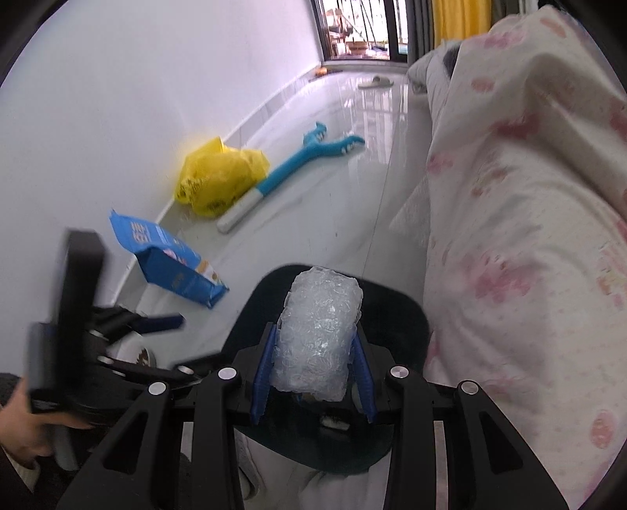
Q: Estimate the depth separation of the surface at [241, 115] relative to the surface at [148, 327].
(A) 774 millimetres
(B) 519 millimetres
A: A
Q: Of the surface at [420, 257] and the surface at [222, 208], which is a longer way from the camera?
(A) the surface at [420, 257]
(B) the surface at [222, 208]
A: B
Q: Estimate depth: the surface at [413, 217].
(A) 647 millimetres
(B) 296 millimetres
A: A
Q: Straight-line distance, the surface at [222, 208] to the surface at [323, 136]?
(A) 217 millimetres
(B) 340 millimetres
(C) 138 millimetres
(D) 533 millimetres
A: D
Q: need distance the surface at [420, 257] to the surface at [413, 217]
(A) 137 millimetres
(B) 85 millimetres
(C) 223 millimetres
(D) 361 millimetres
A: A
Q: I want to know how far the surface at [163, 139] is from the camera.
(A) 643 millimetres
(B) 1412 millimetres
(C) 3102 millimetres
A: A
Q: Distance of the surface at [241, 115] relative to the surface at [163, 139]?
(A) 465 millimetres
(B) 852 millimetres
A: A
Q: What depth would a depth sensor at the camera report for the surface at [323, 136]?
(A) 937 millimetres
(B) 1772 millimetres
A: A
